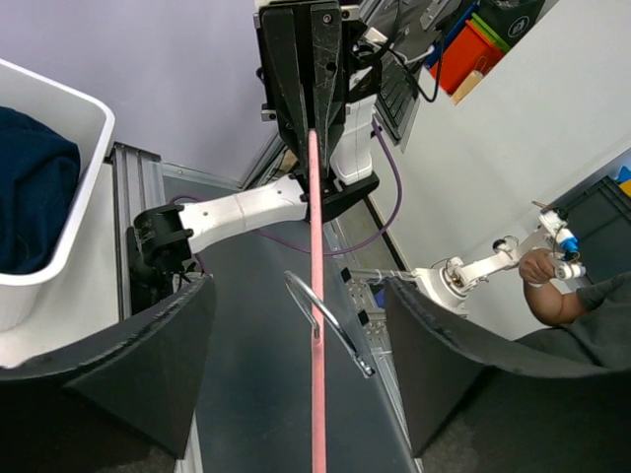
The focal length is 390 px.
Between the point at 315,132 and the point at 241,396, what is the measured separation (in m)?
0.483

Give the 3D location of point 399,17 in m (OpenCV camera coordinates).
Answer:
(0.146, -0.378, 0.649)

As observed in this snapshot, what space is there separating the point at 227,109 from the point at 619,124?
1.883 m

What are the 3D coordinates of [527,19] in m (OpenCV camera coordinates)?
(1.219, -1.259, 2.175)

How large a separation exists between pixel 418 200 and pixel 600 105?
1084 millimetres

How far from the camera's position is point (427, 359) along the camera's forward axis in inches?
3.64

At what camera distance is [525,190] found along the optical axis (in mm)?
2072

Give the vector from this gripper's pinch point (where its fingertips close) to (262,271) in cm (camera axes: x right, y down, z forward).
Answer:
(-10.1, 4.7, 66.5)

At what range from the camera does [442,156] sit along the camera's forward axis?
2483 millimetres

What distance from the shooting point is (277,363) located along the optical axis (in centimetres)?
69.8

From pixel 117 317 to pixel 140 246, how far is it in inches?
4.78

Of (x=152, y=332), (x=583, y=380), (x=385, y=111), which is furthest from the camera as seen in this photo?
(x=385, y=111)

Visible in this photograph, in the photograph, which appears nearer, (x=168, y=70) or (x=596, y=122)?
(x=168, y=70)

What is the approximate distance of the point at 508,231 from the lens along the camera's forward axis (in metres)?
2.128

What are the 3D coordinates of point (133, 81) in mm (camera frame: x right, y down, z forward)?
(-321, -285, 687)

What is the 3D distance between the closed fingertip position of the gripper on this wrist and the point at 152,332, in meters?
0.067

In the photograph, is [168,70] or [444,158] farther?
[444,158]

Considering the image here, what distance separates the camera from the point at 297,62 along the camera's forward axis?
0.282m

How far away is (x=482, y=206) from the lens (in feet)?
7.375

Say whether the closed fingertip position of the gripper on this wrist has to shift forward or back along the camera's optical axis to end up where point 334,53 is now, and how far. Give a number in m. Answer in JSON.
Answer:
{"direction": "forward", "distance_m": 0.133}

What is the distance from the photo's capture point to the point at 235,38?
676 mm

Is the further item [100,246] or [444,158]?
[444,158]

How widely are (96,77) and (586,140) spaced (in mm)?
2097

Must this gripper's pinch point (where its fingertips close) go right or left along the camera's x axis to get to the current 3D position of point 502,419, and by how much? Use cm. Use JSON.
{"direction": "right", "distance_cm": 3.3}

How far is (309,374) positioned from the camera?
2.367ft

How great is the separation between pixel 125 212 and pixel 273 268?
311 millimetres

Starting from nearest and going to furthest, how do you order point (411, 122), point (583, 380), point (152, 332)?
point (583, 380), point (152, 332), point (411, 122)
